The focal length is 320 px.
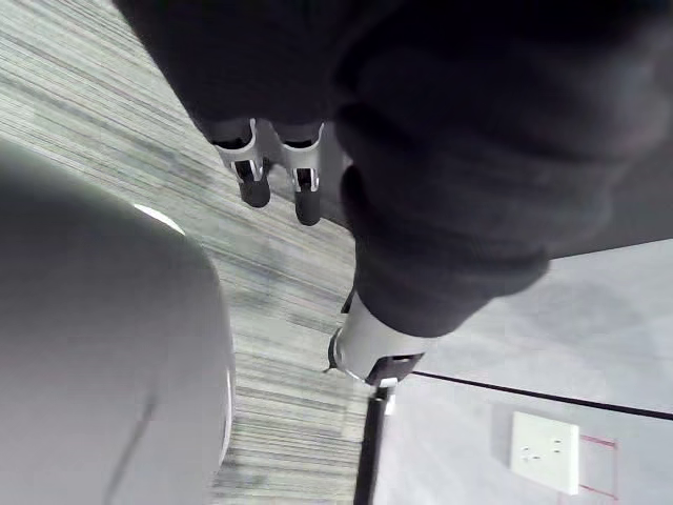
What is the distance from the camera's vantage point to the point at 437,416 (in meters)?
0.589

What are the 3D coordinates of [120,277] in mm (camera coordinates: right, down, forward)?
(-67, 4, 95)

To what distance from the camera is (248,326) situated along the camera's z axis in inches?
23.92

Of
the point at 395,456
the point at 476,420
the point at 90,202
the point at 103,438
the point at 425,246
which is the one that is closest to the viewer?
the point at 425,246

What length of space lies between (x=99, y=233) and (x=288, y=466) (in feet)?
2.167

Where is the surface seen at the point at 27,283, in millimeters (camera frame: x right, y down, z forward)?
(-75, 4, 75)

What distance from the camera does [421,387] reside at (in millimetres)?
646

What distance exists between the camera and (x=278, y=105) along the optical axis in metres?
0.084

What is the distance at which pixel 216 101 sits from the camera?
0.264ft

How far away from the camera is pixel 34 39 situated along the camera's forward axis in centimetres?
48.2

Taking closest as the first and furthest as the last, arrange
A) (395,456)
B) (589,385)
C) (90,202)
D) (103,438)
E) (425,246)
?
(425,246) → (90,202) → (103,438) → (589,385) → (395,456)

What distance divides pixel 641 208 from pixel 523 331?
0.229 metres

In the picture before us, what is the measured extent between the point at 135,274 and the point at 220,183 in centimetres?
56.2

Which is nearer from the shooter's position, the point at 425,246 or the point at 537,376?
the point at 425,246

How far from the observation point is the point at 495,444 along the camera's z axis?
48.7 cm

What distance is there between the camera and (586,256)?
0.471 meters

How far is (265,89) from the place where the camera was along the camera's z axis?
0.074 metres

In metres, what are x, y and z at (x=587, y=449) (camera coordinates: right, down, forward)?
(0.300, 0.229, 0.393)

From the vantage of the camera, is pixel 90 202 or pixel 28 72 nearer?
pixel 90 202

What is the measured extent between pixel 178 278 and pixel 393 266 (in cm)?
7.9

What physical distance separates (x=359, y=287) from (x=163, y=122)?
2.048 feet

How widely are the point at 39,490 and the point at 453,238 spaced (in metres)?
0.155

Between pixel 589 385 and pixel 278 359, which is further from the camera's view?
pixel 278 359
